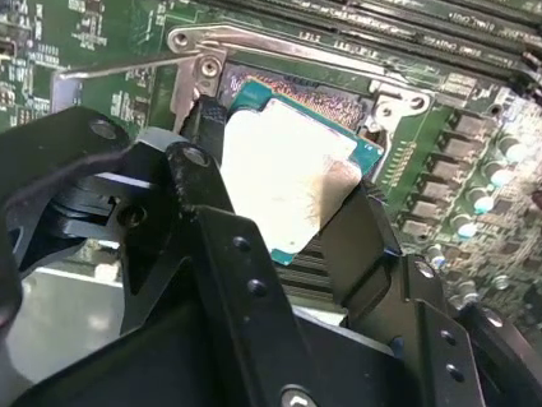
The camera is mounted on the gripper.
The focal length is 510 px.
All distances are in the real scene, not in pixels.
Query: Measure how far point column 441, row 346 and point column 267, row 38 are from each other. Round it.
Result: I'd say 0.13 metres.
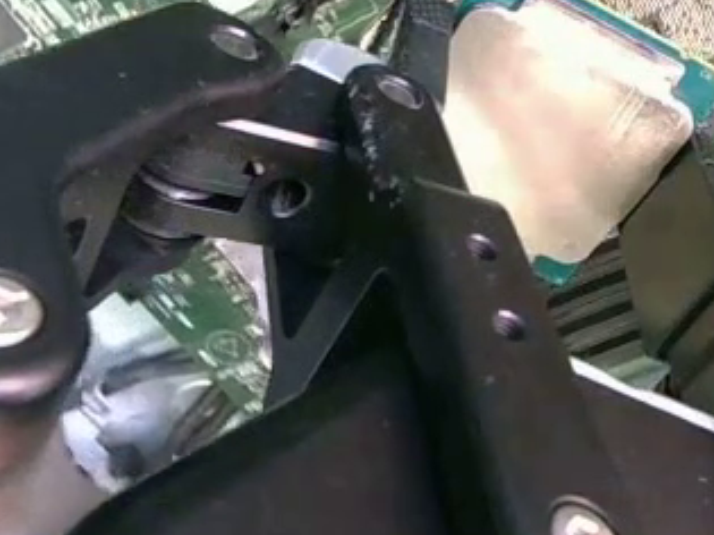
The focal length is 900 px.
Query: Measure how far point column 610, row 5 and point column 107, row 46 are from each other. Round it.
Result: I'd say 0.12 metres.
